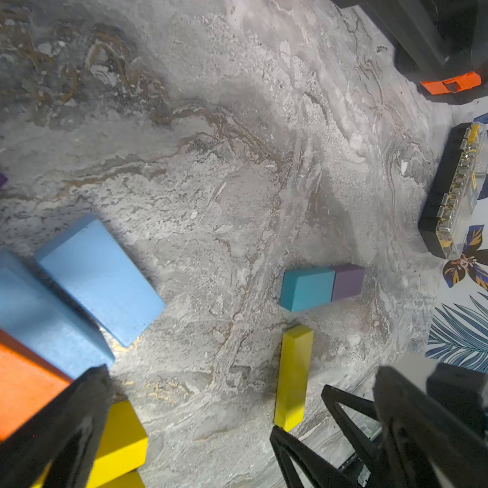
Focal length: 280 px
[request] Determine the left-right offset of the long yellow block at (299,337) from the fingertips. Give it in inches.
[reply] right: 2.0
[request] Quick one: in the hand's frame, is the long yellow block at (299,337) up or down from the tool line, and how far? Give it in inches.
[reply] down: 4.2
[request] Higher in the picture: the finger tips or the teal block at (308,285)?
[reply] the teal block at (308,285)
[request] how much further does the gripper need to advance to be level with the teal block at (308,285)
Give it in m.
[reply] 0.131
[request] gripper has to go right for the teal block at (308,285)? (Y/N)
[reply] Y
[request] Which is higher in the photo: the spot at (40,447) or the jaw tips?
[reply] the jaw tips
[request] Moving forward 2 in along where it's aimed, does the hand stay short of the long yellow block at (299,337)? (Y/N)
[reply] Y
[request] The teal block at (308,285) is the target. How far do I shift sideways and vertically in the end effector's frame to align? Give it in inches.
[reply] right: 2.2 and down: 2.5
